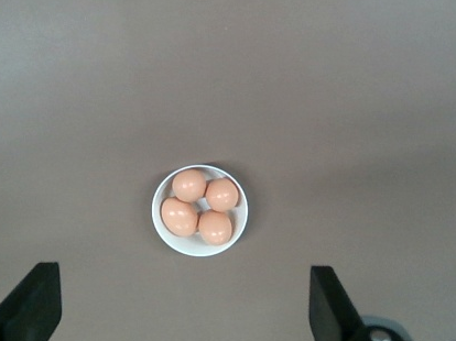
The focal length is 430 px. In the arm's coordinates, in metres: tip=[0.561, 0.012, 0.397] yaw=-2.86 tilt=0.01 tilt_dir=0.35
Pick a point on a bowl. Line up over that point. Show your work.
Bowl: pixel (193, 244)
Where the gripper would land: (207, 129)
Gap right in the image ≈ -0.019 m
Gap up in the image ≈ -0.146 m
Image right, in the arm's axes = (cos(yaw), sin(yaw)) = (cos(-2.86), sin(-2.86)) = (-0.961, -0.278)
Image up, in the arm's axes = (-sin(yaw), cos(yaw)) = (0.278, -0.961)
Move = gap right × image right + gap up × image up = -0.019 × (-0.961, -0.278) + (-0.146) × (0.278, -0.961) = (-0.022, 0.146) m
Goal = tip + move = (0.561, 0.012) + (-0.022, 0.146) = (0.539, 0.158) m
Length of the move = √((-0.022)² + 0.146²) = 0.148 m
Lined up to begin with (within 0.02 m)? 0.148 ≥ 0.02, so no
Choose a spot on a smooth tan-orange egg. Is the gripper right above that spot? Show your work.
Smooth tan-orange egg: pixel (190, 183)
Where the gripper would land: (207, 129)
Gap right in the image ≈ -0.021 m
Gap up in the image ≈ -0.058 m
Image right, in the arm's axes = (cos(yaw), sin(yaw)) = (cos(-2.86), sin(-2.86)) = (-0.961, -0.278)
Image up, in the arm's axes = (-sin(yaw), cos(yaw)) = (0.278, -0.961)
Move = gap right × image right + gap up × image up = -0.021 × (-0.961, -0.278) + (-0.058) × (0.278, -0.961) = (0.004, 0.062) m
Goal = tip + move = (0.561, 0.012) + (0.004, 0.062) = (0.565, 0.074) m
Length of the move = √(0.004² + 0.062²) = 0.062 m
Lined up (within 0.02 m)? 0.062 ≥ 0.02, so no
